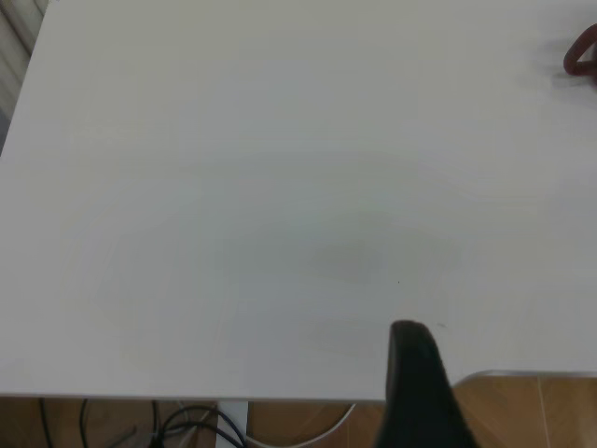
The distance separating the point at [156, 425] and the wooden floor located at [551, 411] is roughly seven hundred eighty-eight millimetres.
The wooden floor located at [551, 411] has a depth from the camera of one thousand one hundred thirty-seven millimetres.
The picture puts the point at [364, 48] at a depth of five hundred ninety-one millimetres.
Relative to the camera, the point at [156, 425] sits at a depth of one thousand one hundred sixty-five millimetres.
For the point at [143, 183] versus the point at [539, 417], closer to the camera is the point at [143, 183].
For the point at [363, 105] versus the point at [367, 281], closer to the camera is the point at [367, 281].
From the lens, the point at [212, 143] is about five hundred forty-seven millimetres away.
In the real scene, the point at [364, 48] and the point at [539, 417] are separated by eight hundred seventy-three millimetres, point to point.
